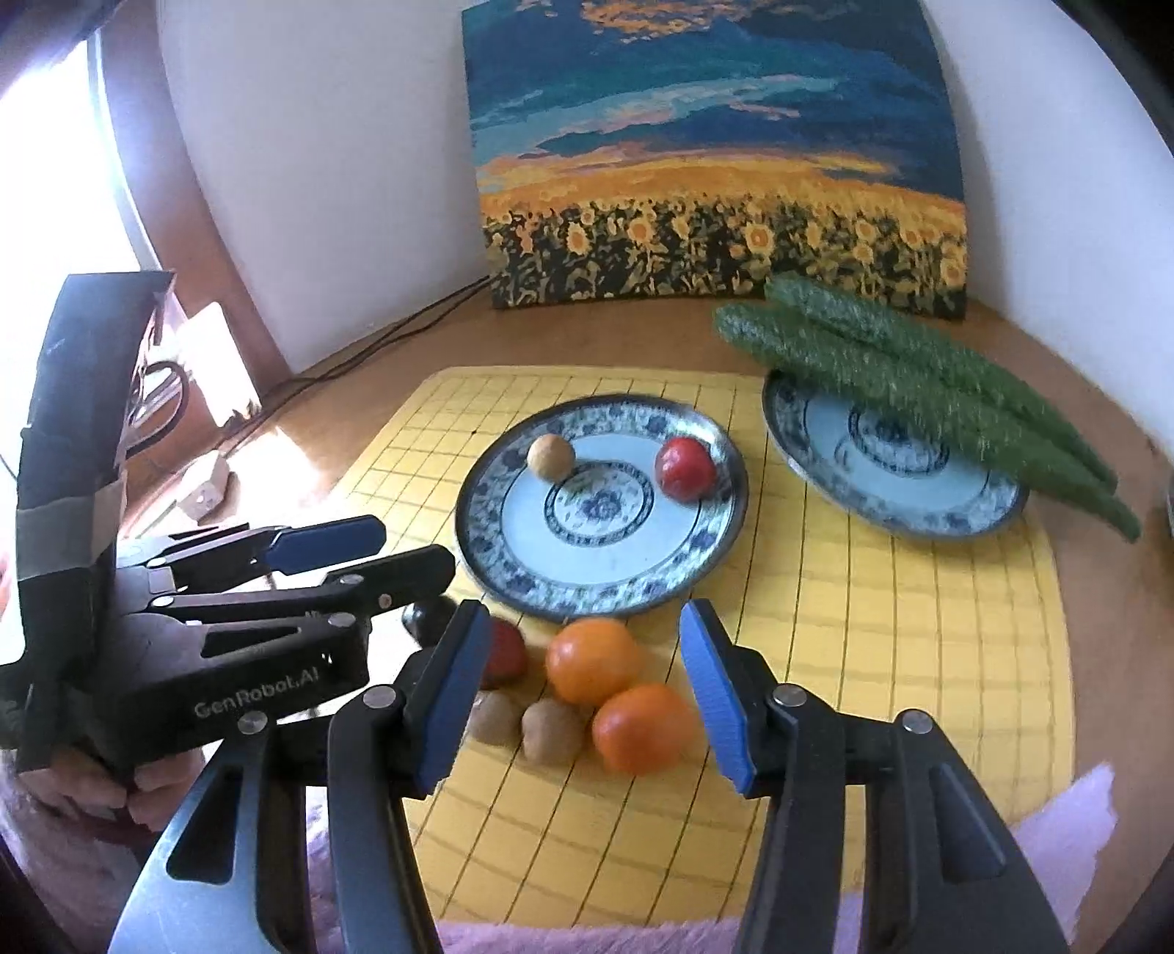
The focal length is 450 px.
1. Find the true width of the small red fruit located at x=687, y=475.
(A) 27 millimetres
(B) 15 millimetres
(A)
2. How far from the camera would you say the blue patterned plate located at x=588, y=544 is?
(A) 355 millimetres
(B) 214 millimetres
(B)
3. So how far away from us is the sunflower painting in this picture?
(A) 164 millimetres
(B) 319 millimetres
(B)
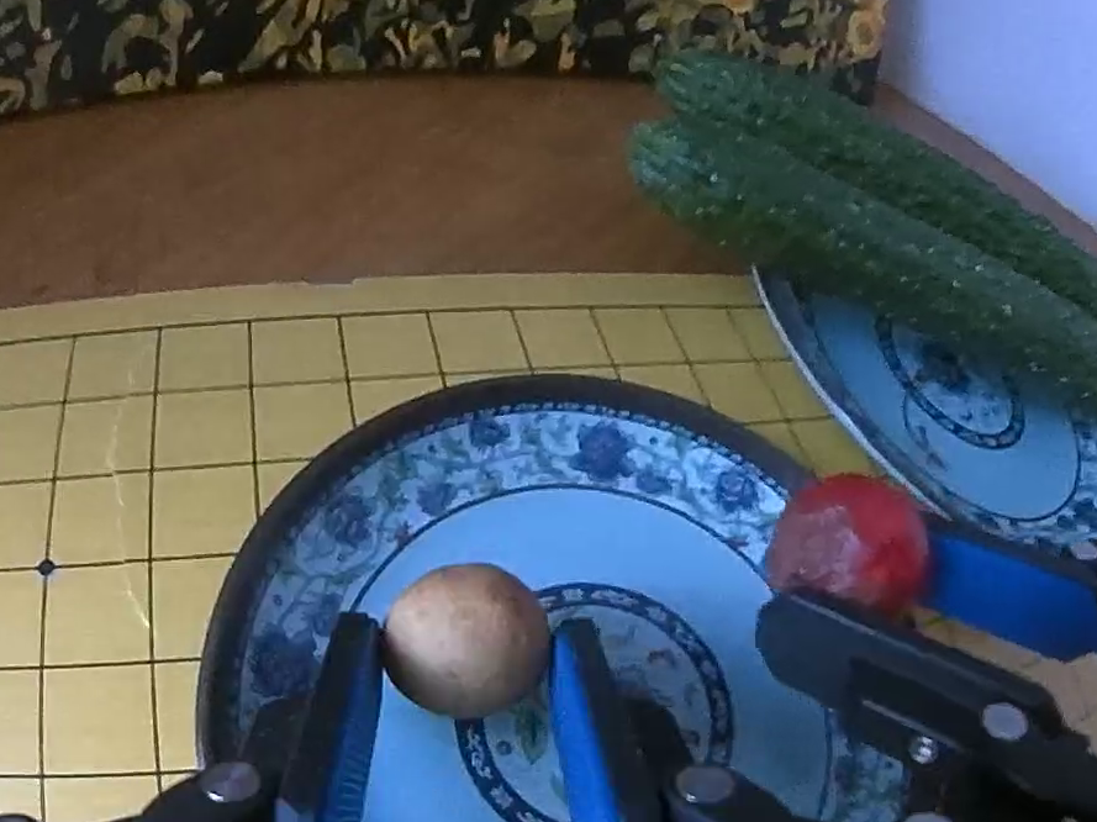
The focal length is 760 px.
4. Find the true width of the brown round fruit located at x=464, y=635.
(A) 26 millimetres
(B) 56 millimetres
(A)
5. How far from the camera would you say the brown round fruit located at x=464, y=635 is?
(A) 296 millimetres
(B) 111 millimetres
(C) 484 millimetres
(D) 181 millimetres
(B)
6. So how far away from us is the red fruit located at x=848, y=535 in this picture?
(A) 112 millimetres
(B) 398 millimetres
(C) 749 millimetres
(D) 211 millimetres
(A)
